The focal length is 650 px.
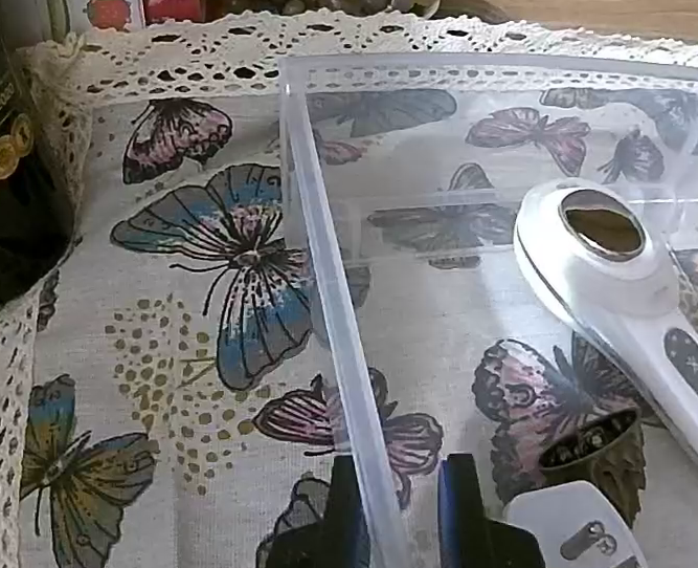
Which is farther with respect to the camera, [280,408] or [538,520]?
[280,408]

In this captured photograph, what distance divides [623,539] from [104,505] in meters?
0.144

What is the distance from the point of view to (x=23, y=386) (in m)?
0.200

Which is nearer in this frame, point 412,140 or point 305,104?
point 305,104

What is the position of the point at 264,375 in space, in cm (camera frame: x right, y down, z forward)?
(-2.7, 2.9, 20.2)

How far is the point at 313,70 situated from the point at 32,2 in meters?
0.121

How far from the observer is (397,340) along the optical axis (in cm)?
21.2

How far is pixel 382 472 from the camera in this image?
10.7 cm

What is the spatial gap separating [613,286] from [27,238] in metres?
0.204

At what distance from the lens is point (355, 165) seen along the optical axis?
0.701 ft

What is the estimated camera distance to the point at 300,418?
0.635ft

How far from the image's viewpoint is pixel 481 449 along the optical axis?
187 mm

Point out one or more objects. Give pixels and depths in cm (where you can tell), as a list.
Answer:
- butterfly cloth (159, 371): 20.2 cm
- small bronze cup (593, 460): 15.9 cm
- clear plastic box (620, 78)
- white plug adaptor (583, 549): 13.6 cm

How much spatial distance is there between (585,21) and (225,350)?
32.6cm

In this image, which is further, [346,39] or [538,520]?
[346,39]

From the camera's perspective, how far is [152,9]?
0.236m

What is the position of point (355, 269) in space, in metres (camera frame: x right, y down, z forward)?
(0.002, -0.005, 0.229)

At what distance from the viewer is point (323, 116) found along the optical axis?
7.62 inches
